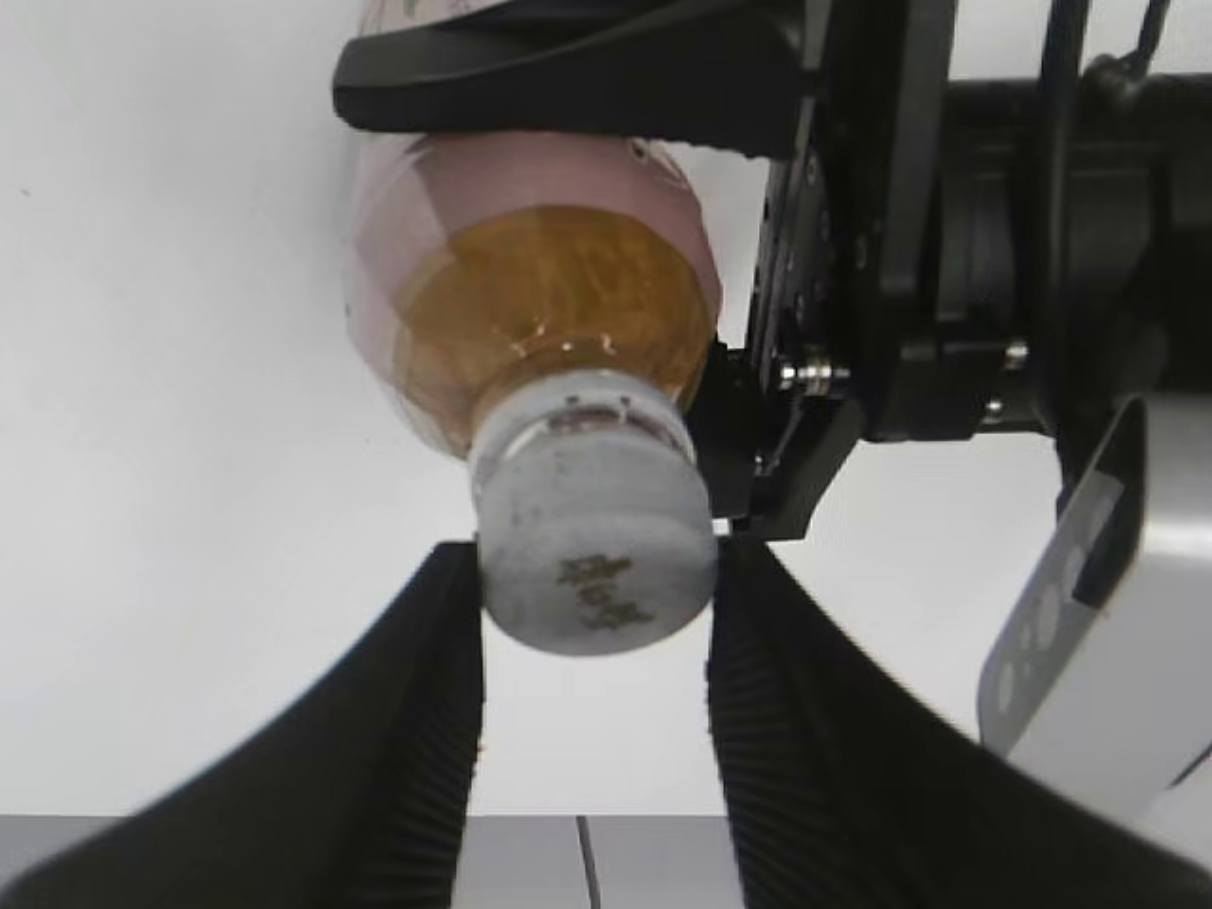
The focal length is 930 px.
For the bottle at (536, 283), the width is 5 cm.
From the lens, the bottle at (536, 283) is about 13 cm away.
